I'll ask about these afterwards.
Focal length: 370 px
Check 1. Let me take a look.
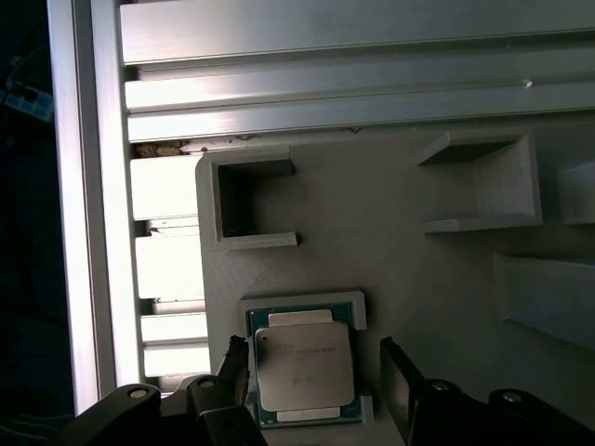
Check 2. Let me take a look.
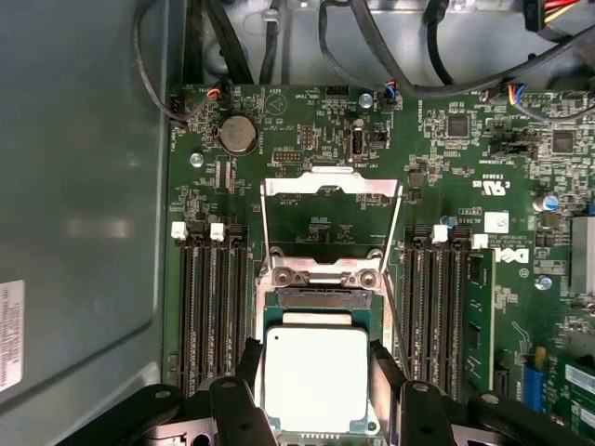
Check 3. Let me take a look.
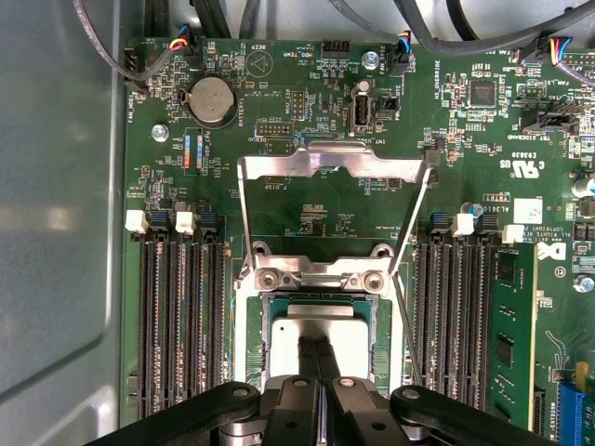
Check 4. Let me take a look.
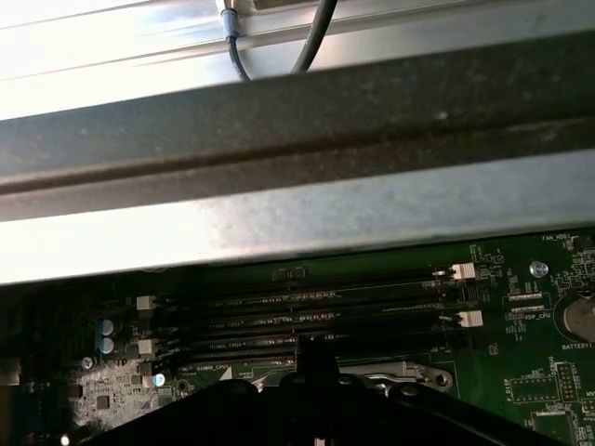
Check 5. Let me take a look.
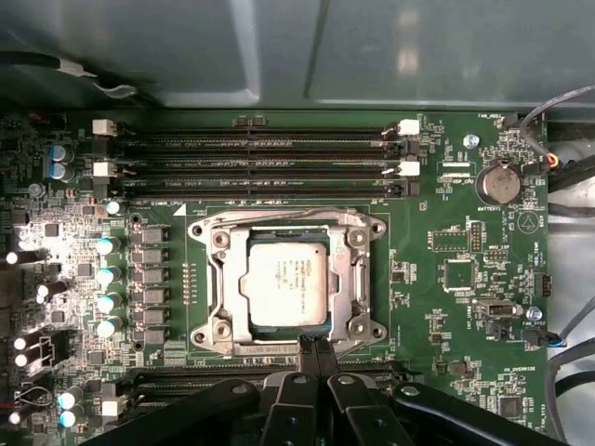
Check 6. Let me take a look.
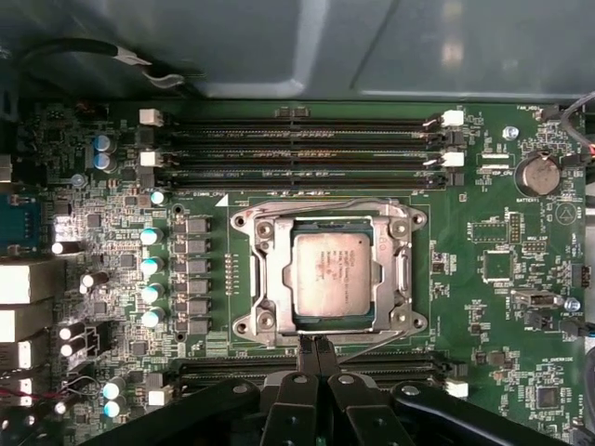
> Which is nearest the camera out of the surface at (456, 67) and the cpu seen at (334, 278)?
The surface at (456, 67)
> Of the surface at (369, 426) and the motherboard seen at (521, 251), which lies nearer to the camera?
The surface at (369, 426)
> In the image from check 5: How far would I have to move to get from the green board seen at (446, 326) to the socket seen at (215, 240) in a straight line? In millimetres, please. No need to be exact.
134 mm
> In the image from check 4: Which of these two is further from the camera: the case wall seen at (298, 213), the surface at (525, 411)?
The surface at (525, 411)
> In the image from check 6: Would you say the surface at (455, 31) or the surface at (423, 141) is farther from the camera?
The surface at (423, 141)
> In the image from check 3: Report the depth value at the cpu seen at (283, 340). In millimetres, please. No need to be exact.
162 mm
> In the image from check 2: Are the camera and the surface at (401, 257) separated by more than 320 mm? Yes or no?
No
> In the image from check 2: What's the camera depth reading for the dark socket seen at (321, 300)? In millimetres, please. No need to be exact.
162 mm
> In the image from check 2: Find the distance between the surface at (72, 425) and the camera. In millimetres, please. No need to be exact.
135 mm
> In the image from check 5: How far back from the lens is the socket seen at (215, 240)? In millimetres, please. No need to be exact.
188 mm
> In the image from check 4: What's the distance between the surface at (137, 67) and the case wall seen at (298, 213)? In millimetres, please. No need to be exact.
248 mm
